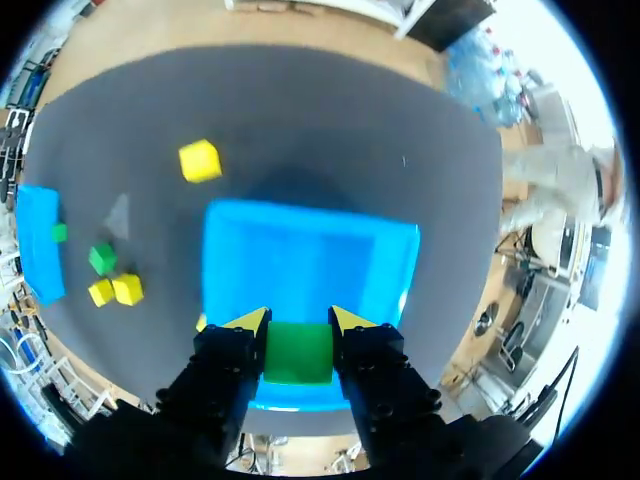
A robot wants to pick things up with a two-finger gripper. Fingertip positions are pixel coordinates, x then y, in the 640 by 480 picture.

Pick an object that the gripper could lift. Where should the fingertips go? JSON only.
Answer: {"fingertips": [[173, 169], [238, 154]]}

